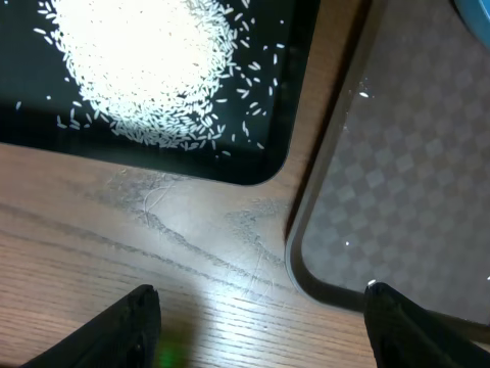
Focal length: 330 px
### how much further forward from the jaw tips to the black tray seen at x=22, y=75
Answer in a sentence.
The fingertips would draw level with the black tray seen at x=22, y=75 after a forward move of 15.7 centimetres.

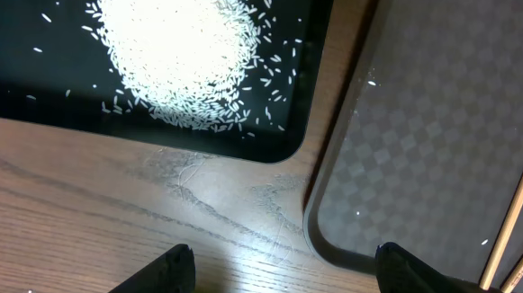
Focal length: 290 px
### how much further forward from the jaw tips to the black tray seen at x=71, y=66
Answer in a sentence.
The fingertips would draw level with the black tray seen at x=71, y=66 after a forward move of 15.5 centimetres.

